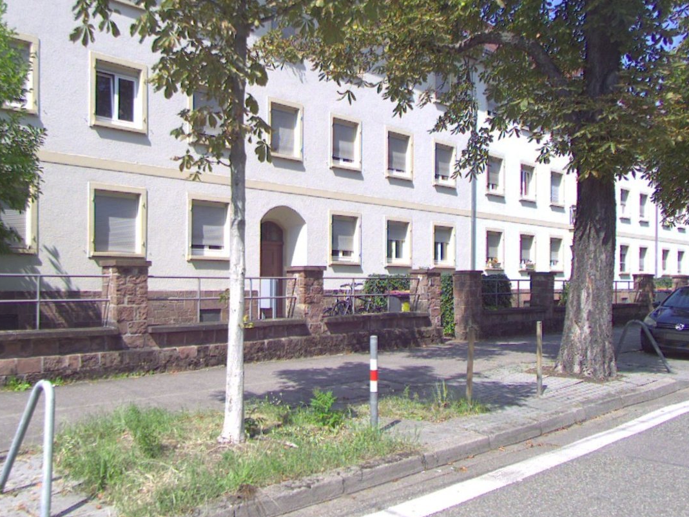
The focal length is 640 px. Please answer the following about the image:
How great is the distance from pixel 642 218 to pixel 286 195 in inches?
1068

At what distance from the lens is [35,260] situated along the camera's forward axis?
13.6 m

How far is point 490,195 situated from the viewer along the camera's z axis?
2723 cm

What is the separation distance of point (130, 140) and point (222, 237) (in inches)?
143

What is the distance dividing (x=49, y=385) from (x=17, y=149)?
17.7 feet

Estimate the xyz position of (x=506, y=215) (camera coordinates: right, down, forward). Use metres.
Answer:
(6.81, -1.73, 28.12)

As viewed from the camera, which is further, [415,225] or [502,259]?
[502,259]

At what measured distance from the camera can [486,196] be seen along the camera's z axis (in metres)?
27.0

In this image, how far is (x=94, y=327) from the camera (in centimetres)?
848

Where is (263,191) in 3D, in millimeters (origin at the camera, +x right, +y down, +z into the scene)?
(-2350, -1881, 18442)

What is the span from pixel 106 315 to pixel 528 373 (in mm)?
6158

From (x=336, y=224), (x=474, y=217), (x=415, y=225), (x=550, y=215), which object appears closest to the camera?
(x=336, y=224)

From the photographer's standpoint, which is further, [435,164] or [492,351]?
[435,164]

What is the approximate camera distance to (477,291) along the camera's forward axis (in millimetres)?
15352

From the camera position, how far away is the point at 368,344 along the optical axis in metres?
12.4

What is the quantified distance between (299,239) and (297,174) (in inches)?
75.5

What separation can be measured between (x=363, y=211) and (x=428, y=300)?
313 inches

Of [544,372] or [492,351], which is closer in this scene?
[544,372]

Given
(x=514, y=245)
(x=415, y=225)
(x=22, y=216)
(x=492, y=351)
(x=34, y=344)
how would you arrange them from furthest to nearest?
(x=514, y=245), (x=415, y=225), (x=22, y=216), (x=492, y=351), (x=34, y=344)

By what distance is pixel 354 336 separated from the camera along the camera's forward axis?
12.2m

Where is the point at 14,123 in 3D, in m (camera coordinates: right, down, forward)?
(-6.31, -2.49, 11.70)

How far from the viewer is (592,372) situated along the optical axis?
30.7ft

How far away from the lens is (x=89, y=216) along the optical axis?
14535 mm
